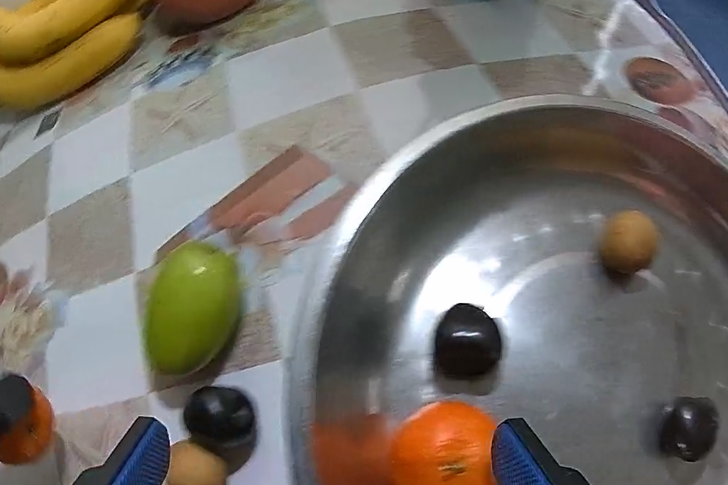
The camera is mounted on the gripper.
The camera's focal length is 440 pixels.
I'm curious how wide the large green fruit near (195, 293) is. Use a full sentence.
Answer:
The large green fruit near (195, 293) has a width of 3.7 centimetres.
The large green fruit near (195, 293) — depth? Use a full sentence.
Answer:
The distance from the camera to the large green fruit near (195, 293) is 16.1 centimetres.
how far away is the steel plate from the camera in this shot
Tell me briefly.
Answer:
The steel plate sits 17.6 centimetres from the camera.
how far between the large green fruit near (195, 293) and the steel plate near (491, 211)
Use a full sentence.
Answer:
Measured in 3D, the distance from the large green fruit near (195, 293) to the steel plate near (491, 211) is 12.6 centimetres.
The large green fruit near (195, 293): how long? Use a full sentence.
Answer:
Taking its longest dimension, the large green fruit near (195, 293) measures about 5.2 centimetres.
